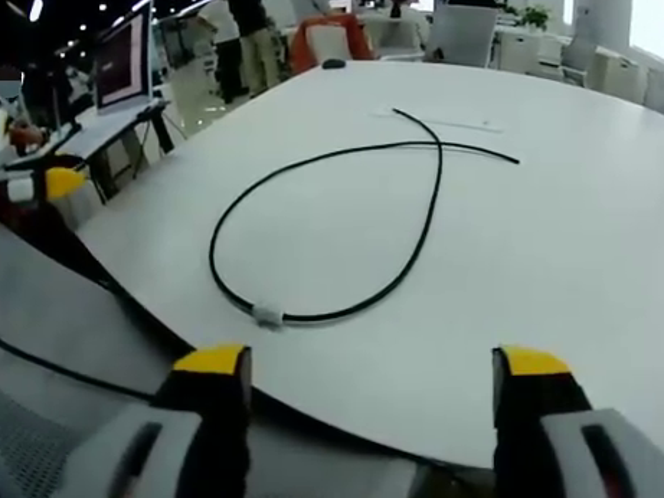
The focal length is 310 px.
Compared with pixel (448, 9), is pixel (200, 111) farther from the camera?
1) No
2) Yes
2) Yes
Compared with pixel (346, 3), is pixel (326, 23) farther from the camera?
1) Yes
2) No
2) No
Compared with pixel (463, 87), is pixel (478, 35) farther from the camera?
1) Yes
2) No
1) Yes
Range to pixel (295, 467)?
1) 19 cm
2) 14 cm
1) 19 cm
